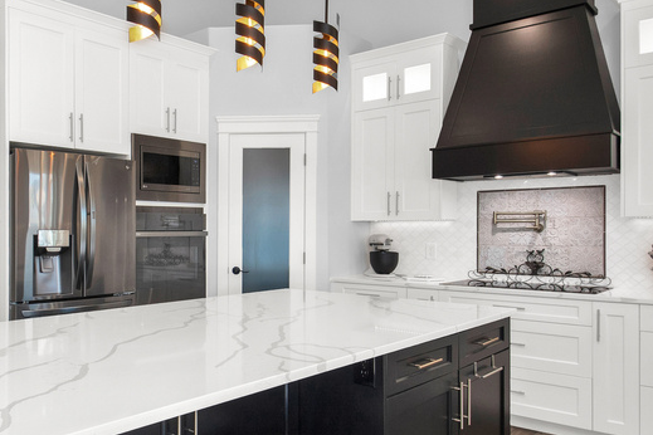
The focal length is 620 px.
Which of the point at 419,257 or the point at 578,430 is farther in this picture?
the point at 419,257

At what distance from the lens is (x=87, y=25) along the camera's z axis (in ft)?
11.7

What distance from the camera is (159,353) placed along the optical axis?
5.37 ft

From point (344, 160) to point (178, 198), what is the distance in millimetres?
1474

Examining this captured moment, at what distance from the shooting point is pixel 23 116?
3.19 metres

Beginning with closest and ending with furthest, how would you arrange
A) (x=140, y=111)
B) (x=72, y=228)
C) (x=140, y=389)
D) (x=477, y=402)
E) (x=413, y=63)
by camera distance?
(x=140, y=389)
(x=477, y=402)
(x=72, y=228)
(x=140, y=111)
(x=413, y=63)

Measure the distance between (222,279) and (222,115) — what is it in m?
1.24

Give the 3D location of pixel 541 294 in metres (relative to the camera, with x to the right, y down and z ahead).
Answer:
(1.28, 0.49, 4.12)

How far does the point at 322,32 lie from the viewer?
2.94 meters

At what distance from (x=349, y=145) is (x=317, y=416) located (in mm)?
3141

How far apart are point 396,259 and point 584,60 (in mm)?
1831

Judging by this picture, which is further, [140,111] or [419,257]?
[419,257]

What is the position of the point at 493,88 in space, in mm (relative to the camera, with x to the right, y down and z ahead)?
(1030, -817, 4366)

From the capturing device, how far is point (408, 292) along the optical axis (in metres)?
4.57

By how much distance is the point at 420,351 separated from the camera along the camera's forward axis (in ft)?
7.37

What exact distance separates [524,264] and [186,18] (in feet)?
10.6

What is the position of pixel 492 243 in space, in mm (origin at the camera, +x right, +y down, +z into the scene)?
(1160, 203, 4842)

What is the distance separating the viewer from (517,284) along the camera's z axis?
445cm

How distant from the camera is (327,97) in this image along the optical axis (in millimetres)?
4888

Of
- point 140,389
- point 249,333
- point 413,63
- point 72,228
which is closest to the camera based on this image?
point 140,389

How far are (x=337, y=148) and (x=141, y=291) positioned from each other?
1973mm

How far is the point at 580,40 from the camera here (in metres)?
4.16
